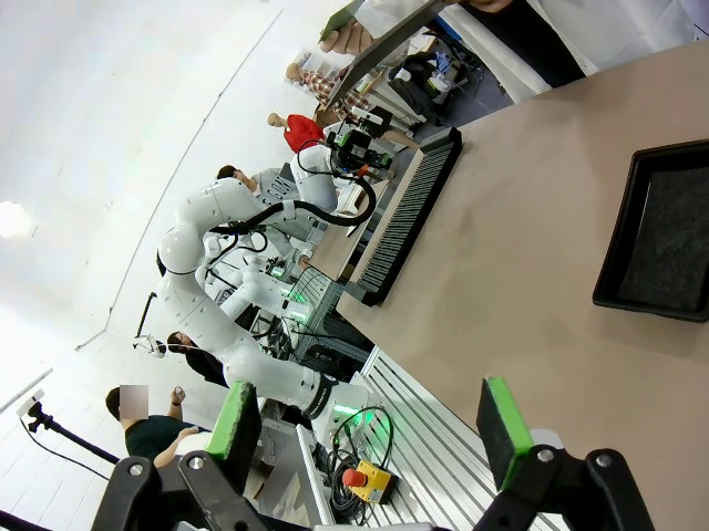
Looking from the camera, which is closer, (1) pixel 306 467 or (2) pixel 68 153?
(1) pixel 306 467

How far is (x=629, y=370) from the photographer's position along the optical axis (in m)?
0.302

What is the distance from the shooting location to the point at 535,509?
0.073 metres

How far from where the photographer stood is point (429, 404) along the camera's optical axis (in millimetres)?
825

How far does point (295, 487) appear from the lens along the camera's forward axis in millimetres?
1052

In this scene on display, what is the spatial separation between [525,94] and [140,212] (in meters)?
5.088

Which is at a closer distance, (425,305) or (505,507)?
(505,507)

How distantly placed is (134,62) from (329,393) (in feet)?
17.041

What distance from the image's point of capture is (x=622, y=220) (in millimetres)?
352

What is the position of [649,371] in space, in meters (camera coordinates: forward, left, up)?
(0.281, -0.262, -0.087)

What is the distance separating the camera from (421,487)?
2.265 ft

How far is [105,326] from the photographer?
15.876 ft

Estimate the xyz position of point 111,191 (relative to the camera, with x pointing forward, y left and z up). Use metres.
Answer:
(4.486, 3.198, 1.075)

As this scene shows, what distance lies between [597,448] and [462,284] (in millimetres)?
389

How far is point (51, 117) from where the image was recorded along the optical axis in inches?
155.14

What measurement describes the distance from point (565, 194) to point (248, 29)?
17.210ft

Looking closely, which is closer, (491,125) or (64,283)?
(491,125)

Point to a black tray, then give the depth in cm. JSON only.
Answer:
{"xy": [654, 237], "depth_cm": 32.0}
